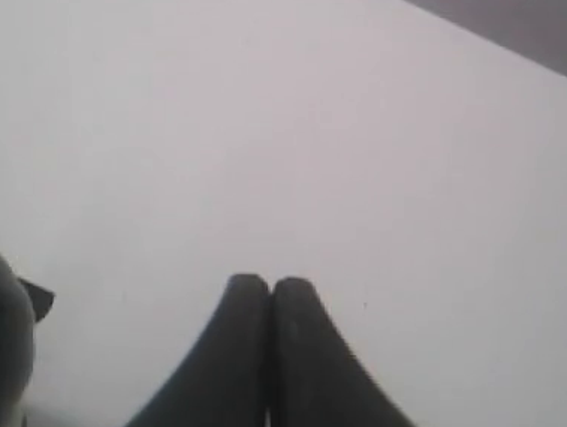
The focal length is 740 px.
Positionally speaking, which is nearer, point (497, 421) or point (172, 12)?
point (497, 421)

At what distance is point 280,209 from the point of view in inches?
15.55

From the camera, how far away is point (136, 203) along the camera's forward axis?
378mm

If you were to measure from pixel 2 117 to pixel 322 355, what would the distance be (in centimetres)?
33.4

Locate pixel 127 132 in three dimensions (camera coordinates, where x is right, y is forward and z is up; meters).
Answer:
(-0.084, 0.395, 0.044)

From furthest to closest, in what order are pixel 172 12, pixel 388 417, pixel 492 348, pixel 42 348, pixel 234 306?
pixel 172 12 > pixel 492 348 > pixel 42 348 > pixel 234 306 > pixel 388 417

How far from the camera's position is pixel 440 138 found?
443 millimetres

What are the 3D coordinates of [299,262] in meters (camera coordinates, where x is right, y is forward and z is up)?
(0.008, 0.383, -0.025)

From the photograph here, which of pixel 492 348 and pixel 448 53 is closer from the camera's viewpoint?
pixel 492 348

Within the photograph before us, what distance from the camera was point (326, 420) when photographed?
80 millimetres

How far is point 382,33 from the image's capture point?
0.47m

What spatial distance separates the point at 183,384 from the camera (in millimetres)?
86

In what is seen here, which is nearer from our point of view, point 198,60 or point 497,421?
point 497,421

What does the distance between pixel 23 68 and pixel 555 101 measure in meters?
0.33

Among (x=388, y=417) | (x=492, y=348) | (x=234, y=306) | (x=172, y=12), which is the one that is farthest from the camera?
(x=172, y=12)

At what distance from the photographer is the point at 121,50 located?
420 millimetres

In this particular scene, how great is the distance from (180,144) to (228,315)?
0.30 meters

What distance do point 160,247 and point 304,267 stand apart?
0.07 m

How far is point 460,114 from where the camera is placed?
455mm

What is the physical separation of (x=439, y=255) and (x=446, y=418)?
0.08 m

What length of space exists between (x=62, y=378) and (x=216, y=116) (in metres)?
0.16

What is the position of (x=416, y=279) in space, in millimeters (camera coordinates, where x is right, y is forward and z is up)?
(70, 394, -34)

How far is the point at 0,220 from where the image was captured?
0.36 m
